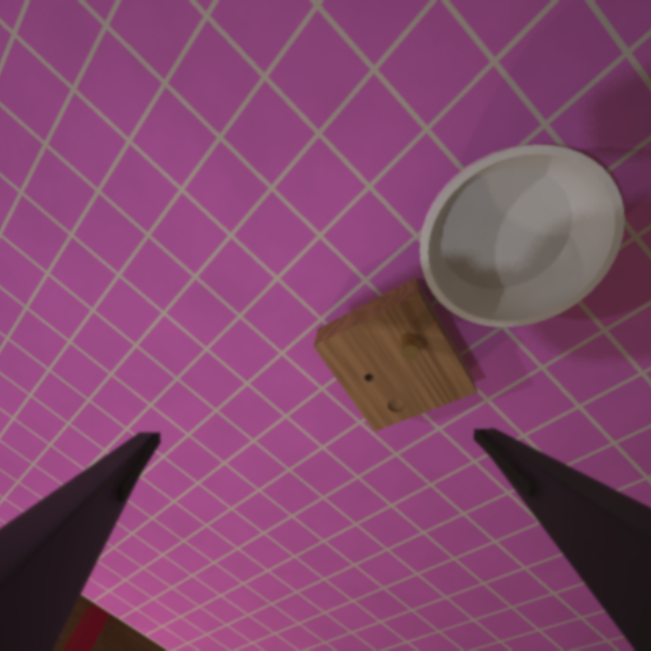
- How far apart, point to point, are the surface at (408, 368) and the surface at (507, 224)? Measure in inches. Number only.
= 4.2
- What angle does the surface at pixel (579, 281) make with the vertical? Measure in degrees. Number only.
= 9
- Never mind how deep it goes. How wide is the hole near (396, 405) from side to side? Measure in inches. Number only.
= 0.5
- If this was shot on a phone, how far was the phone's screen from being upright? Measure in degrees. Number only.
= 62
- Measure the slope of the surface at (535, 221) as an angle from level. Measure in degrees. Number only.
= 0
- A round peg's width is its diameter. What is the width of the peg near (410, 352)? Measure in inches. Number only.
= 0.4
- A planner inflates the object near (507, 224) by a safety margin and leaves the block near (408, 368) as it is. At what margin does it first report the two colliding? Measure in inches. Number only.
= 0.3
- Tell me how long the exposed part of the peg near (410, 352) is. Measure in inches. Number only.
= 0.7
